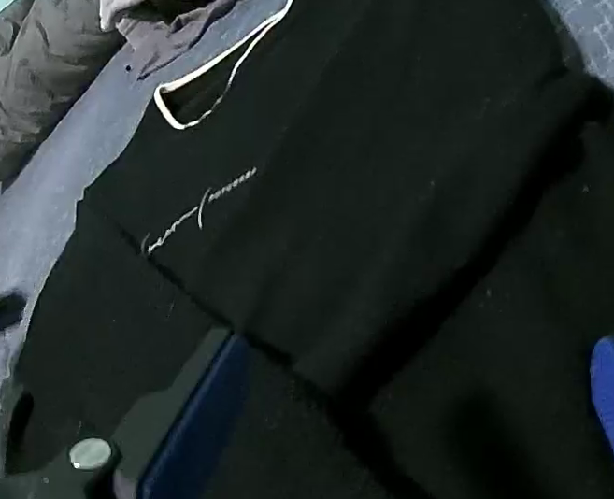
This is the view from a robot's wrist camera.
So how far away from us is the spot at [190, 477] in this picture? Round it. around 9 centimetres
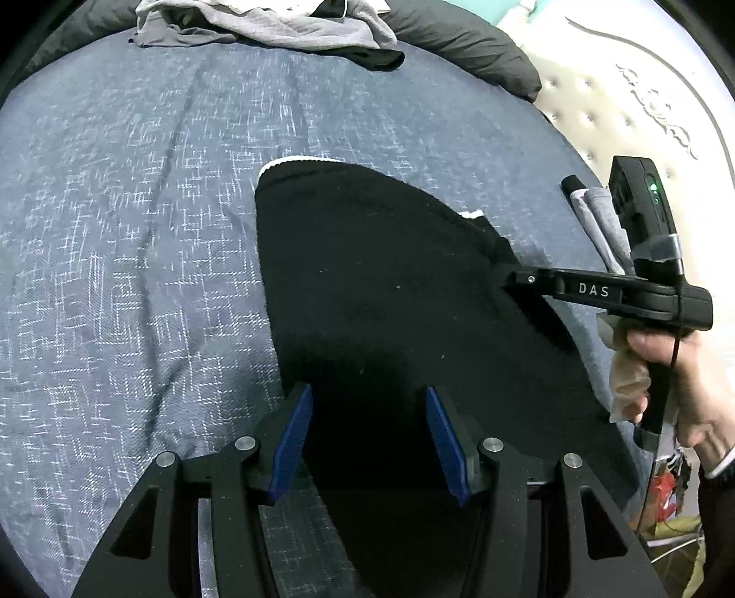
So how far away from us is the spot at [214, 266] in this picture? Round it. around 13 centimetres
